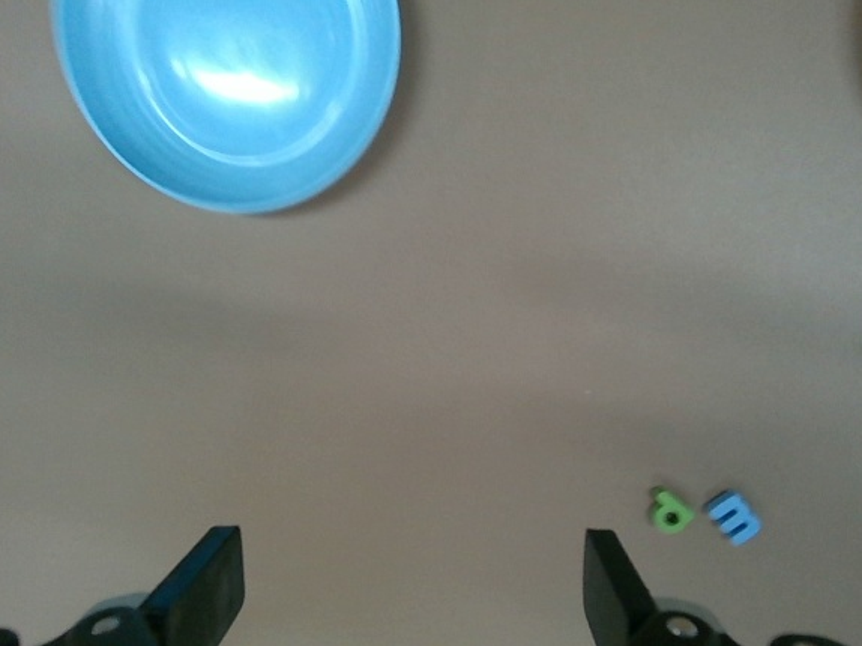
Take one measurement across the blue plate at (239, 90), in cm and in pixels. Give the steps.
Physical size: about 18.7 cm
Edge pixels: (74, 93), (392, 93)
Size in pixels = 392 - 74 = 318 px
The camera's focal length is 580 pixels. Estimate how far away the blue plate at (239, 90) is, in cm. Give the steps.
Depth = focal length * physical size / size in pixels = 580 * 18.7 / 318 = 34.1 cm
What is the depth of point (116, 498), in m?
0.432
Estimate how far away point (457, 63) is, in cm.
35.1
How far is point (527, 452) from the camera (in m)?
0.413
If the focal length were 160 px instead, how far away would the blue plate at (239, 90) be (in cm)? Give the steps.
Depth = focal length * physical size / size in pixels = 160 * 18.7 / 318 = 9.4 cm
